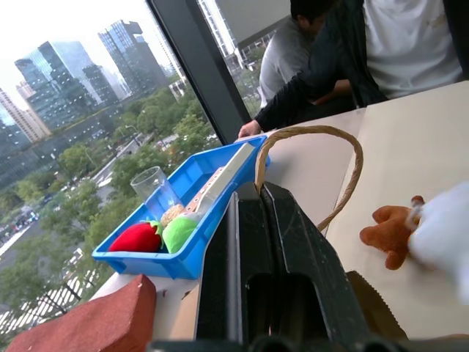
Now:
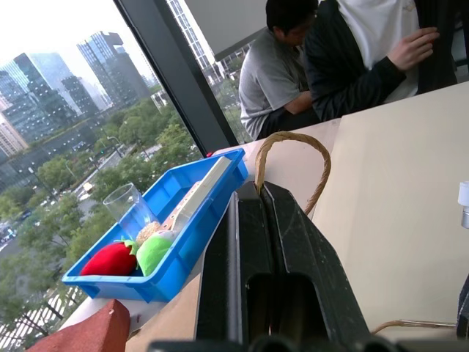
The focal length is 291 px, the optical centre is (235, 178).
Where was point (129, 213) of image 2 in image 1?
[154, 194]
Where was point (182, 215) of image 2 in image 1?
[207, 197]
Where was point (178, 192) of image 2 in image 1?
[200, 178]
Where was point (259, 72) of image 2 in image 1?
[281, 62]
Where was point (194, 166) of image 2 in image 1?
[217, 152]
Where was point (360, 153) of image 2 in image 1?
[384, 143]
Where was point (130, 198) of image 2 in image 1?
[156, 181]
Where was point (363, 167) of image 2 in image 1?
[387, 157]
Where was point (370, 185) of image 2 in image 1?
[395, 174]
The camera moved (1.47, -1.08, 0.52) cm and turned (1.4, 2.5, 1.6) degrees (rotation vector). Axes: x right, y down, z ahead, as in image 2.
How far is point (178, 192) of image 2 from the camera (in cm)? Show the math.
Same point in image 1: (200, 178)
Lens distortion: small
With the camera's turn undone = (200, 178) rotated by (-1.4, -2.5, -1.6) degrees = (187, 186)
Disparity in x = 187 − 178 = 9 px, too small to triangulate
Estimated depth ≈ 68.4 cm
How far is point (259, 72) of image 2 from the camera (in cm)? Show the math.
Same point in image 1: (281, 62)
Lens distortion: small
With the camera's turn undone = (281, 62) rotated by (-1.4, -2.5, -1.6) degrees = (265, 70)
Disparity in x = 265 − 259 = 6 px, too small to triangulate
Estimated depth ≈ 108.5 cm
